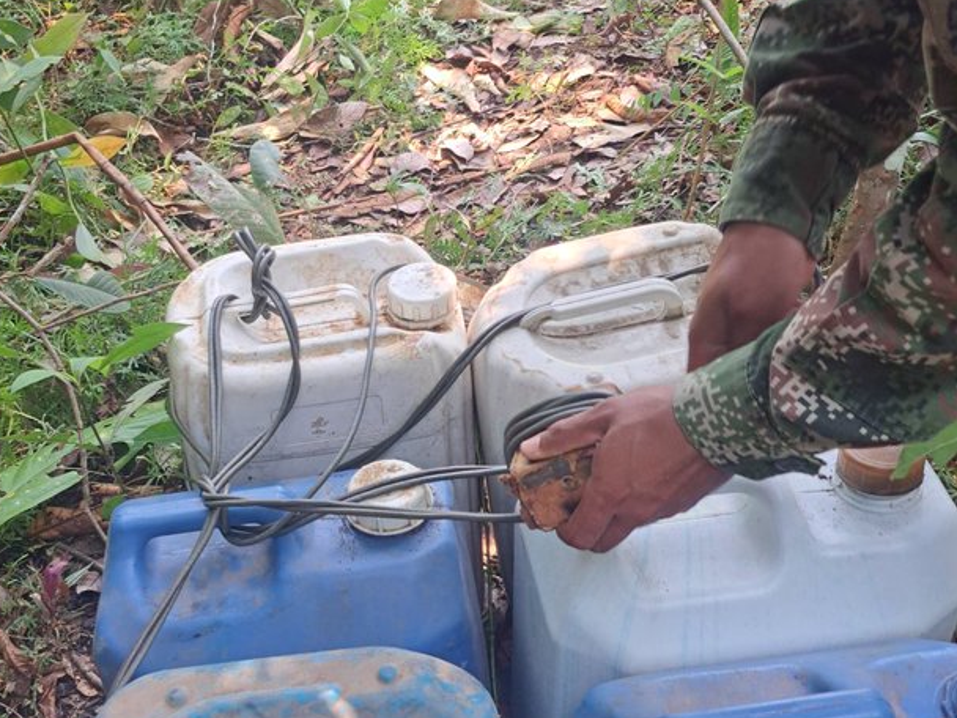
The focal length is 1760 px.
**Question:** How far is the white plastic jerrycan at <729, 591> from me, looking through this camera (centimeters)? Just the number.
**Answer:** 110.3

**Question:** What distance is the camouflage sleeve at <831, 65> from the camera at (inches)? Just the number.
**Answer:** 44.5

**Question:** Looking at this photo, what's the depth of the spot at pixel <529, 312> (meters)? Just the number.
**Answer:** 1.262

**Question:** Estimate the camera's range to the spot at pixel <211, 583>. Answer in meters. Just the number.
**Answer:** 1.183

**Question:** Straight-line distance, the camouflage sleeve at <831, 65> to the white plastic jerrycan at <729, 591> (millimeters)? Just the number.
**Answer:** 343

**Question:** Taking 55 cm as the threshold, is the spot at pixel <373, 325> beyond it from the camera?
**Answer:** Yes.

